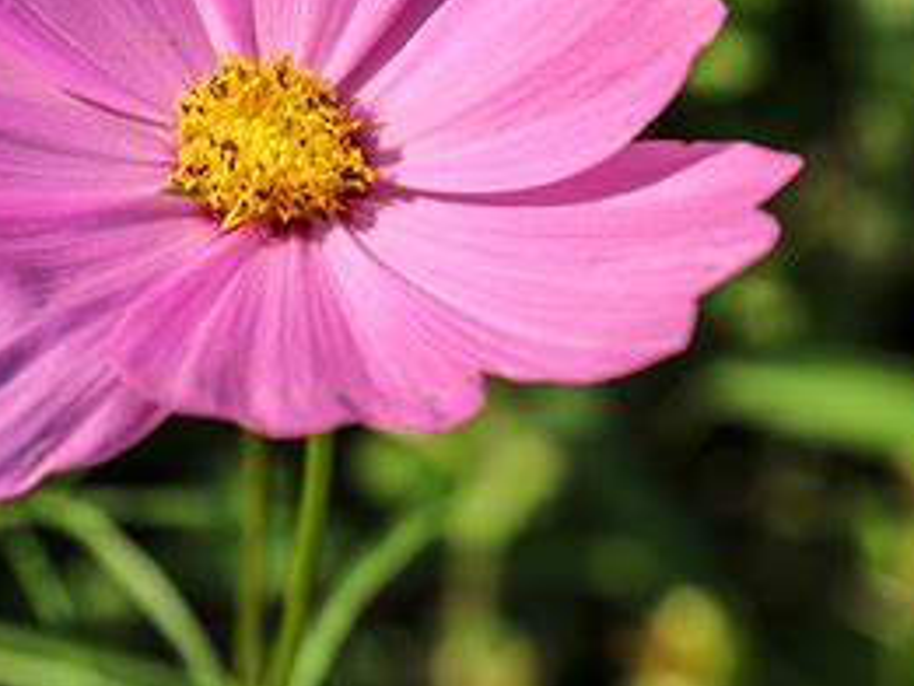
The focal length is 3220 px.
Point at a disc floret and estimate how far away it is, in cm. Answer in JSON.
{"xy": [267, 145], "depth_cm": 21.5}
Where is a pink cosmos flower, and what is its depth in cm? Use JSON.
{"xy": [225, 75], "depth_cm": 22.5}
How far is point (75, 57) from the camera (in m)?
0.221
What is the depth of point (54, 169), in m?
0.217
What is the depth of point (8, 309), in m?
0.195
